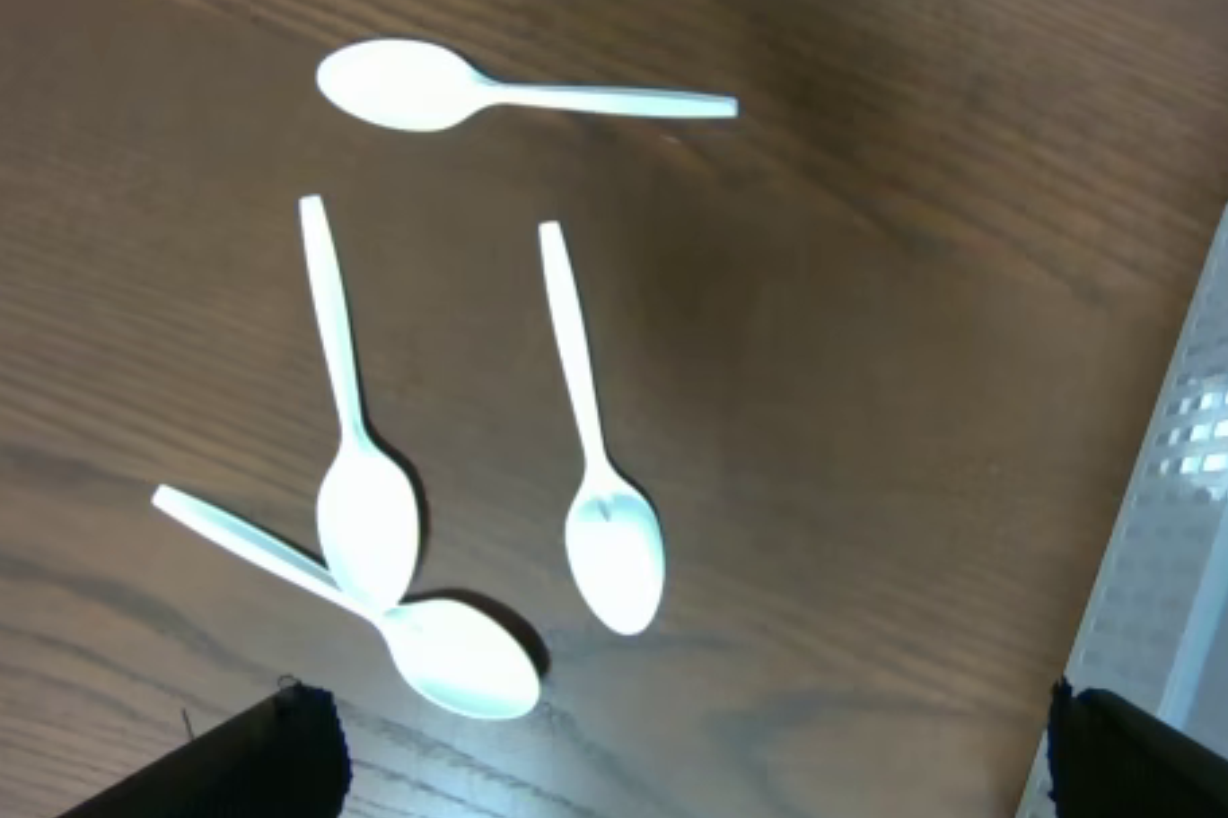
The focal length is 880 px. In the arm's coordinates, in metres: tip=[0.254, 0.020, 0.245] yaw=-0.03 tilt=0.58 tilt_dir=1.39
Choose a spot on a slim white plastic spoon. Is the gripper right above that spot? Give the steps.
Slim white plastic spoon: at (612, 534)
Going straight down, the gripper lands at: (624, 583)
Offset right in the image ≈ -0.005 m
Offset up in the image ≈ 0.019 m
Image right, in the arm's axes = (cos(yaw), sin(yaw)) = (cos(-0.03), sin(-0.03)) = (1.000, -0.030)
Image up, in the arm's axes = (-sin(yaw), cos(yaw)) = (0.030, 1.000)
Move = offset right * image right + offset up * image up = -0.005 * (1.000, -0.030) + 0.019 * (0.030, 1.000) = (-0.004, 0.019) m
Goal = tip + move = (0.254, 0.020) + (-0.004, 0.019) = (0.250, 0.039) m
Length of the move = sqrt((-0.004)^2 + 0.019^2) = 0.019 m
Lined up (within 0.02 m)? 0.019 < 0.02, so yes
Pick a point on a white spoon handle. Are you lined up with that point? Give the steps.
White spoon handle: at (313, 221)
Going straight down, the gripper lands at: (624, 583)
Offset right in the image ≈ -0.128 m
Offset up in the image ≈ 0.143 m
Image right, in the arm's axes = (cos(yaw), sin(yaw)) = (cos(-0.03), sin(-0.03)) = (1.000, -0.030)
Image up, in the arm's axes = (-sin(yaw), cos(yaw)) = (0.030, 1.000)
Move = offset right * image right + offset up * image up = -0.128 * (1.000, -0.030) + 0.143 * (0.030, 1.000) = (-0.124, 0.147) m
Goal = tip + move = (0.254, 0.020) + (-0.124, 0.147) = (0.130, 0.167) m
Length of the move = sqrt((-0.124)^2 + 0.147^2) = 0.192 m
Lined up (within 0.02 m)? 0.192 >= 0.02, so no
